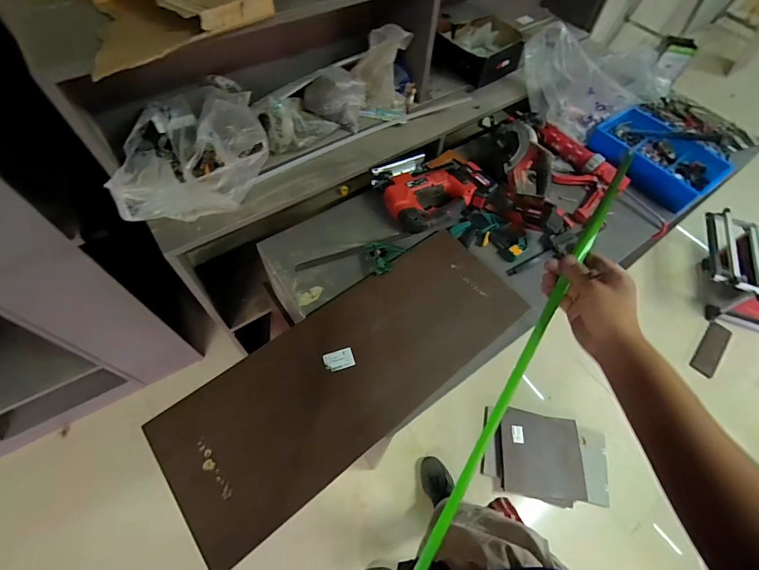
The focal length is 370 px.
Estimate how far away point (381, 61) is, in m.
0.969
